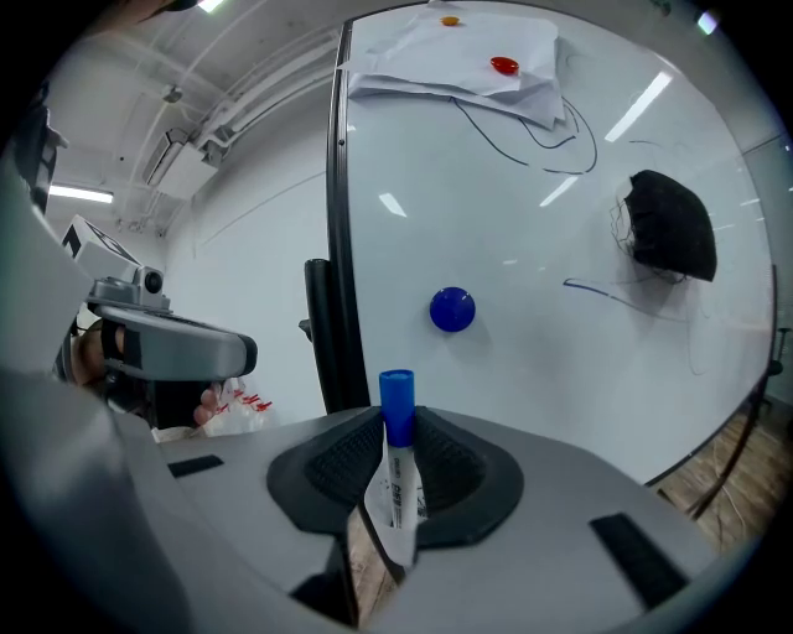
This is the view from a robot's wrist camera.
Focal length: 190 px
**Question:** narrower than 1 centimetre, the round blue magnet?
[A] No
[B] Yes
**Answer:** A

**Question:** Report the depth value at the marker.
[A] 9.3 centimetres
[B] 19.6 centimetres
[C] 6.4 centimetres
[D] 13.5 centimetres
**Answer:** A

**Question:** What's the range from the camera to the blue cap?
[A] 9.8 centimetres
[B] 6.1 centimetres
**Answer:** A

